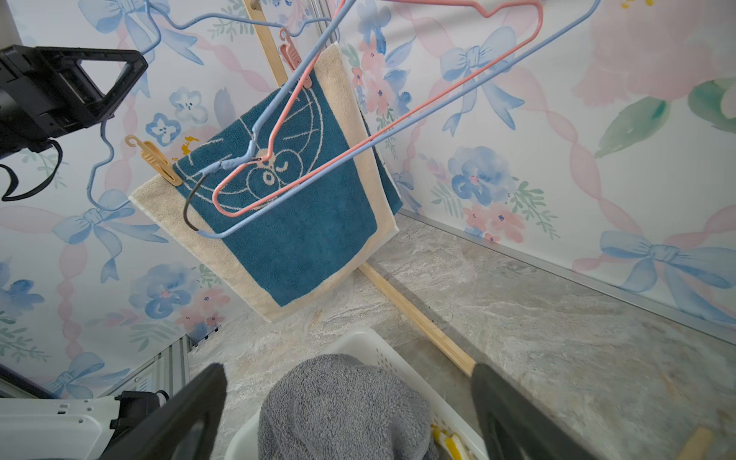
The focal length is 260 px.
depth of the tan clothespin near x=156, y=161 Around 34.8 centimetres.
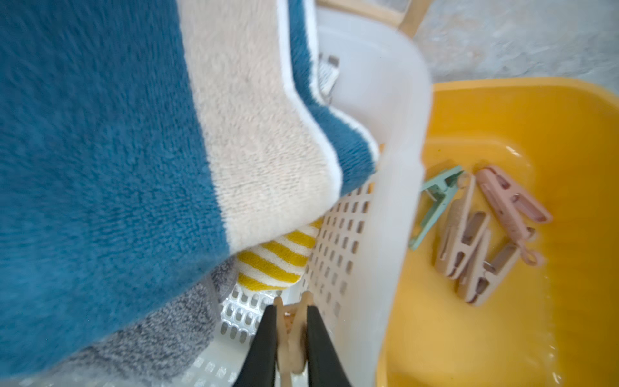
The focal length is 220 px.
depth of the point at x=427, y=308 Around 18.2 centimetres.
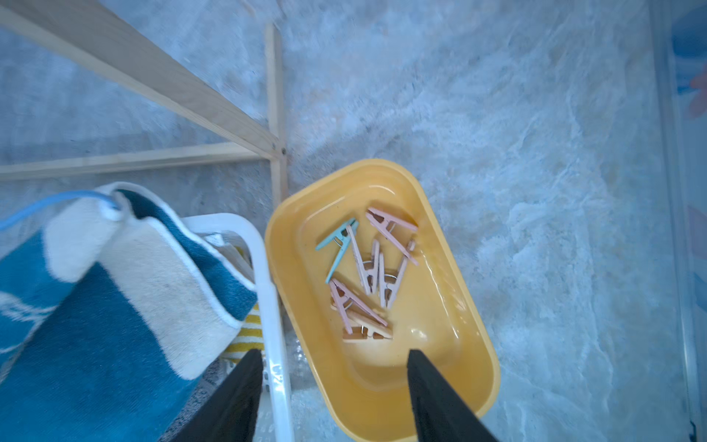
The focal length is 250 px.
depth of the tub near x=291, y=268 Around 27.6 centimetres.
